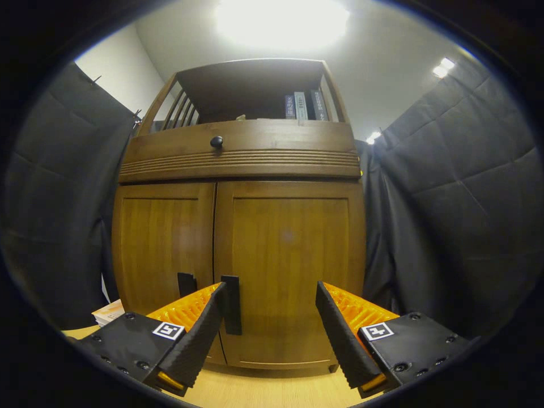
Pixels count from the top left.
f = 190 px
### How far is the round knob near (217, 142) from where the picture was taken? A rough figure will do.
36 cm

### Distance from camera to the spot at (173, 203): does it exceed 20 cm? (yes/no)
yes

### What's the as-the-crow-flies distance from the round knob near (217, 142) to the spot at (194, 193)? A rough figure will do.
13 cm

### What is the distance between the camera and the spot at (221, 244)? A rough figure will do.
34 cm

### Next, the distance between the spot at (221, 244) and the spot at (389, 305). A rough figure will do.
104 cm

